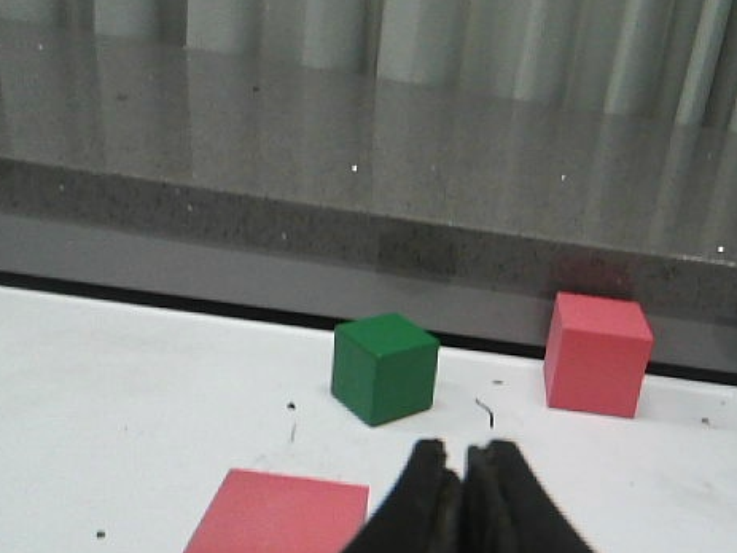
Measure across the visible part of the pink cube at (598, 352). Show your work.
True span ≈ 8.2 cm
Opposite edges: (590, 412), (606, 298)
Span in the image = √((606 - 590)² + (412 - 298)²) = 115 px
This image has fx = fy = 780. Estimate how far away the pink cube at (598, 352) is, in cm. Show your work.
Depth = focal length × true span / span in the image = 780 × 8.2 / 115 = 55.6 cm
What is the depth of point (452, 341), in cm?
59.9
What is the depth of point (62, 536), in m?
0.362
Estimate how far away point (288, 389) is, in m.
0.505
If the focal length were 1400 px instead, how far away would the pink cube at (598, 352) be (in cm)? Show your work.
Depth = focal length × true span / span in the image = 1400 × 8.2 / 115 = 99.8 cm
